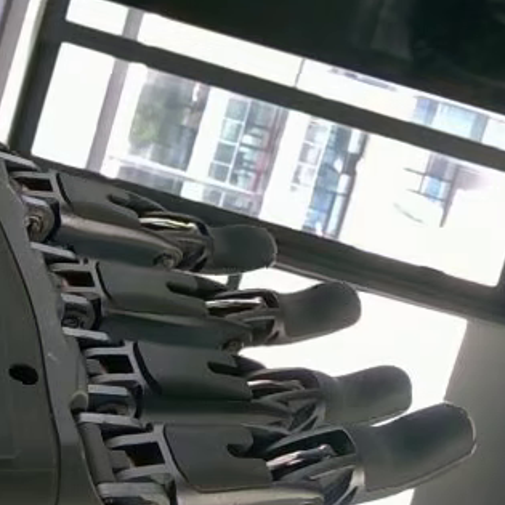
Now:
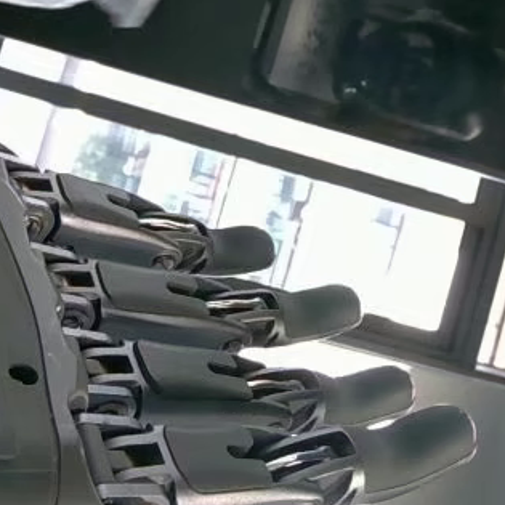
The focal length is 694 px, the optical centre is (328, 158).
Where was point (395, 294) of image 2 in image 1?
[451, 250]
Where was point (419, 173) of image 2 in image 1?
[480, 129]
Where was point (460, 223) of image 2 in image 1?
out of view
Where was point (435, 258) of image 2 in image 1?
[495, 215]
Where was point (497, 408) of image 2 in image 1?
out of view
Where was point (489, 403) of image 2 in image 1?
out of view
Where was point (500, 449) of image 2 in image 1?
out of view
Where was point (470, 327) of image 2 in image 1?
out of view
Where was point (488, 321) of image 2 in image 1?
out of view
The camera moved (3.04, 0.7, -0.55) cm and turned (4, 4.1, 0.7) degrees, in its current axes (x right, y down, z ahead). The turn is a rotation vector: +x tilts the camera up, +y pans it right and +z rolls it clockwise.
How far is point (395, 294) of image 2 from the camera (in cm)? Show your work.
In image 1: (451, 250)
Lens distortion: small
With the camera's turn undone = (451, 250) rotated by (-4, -4.1, -0.7) degrees = (403, 297)
Shift in x = 403 - 395 = 8 px, too small to triangulate
Depth ≈ 208.8 cm
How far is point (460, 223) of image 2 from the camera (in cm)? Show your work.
In image 1: out of view, so can't triangulate
Depth ≈ 209.9 cm
